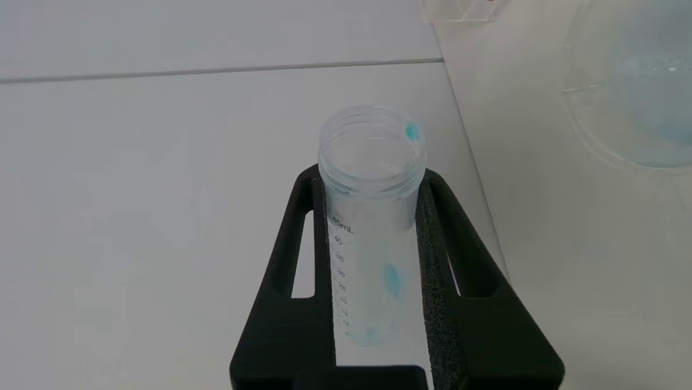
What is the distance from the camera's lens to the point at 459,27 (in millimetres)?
416

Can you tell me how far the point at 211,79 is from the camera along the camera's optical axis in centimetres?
36.8

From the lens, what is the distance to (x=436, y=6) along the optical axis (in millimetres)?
326

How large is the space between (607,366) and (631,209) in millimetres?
127

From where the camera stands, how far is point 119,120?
0.338m

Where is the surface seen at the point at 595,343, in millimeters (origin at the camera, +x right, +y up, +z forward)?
(200, -119, 312)

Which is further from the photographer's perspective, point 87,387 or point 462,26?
point 462,26

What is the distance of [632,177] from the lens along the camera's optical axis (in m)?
0.265

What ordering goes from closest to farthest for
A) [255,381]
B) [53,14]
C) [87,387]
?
[255,381] → [87,387] → [53,14]

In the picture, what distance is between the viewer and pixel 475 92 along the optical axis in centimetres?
40.9

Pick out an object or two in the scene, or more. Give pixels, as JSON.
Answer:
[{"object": "wall", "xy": [393, 280]}]

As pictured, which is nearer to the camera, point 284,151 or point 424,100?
point 284,151

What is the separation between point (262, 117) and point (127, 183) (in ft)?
0.434

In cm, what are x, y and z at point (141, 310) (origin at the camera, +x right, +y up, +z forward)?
(-16.2, -9.1, 30.1)

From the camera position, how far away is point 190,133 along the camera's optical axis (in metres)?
0.348

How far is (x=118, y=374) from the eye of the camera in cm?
28.6

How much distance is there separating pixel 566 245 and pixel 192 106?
1.163ft

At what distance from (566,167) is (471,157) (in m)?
0.105
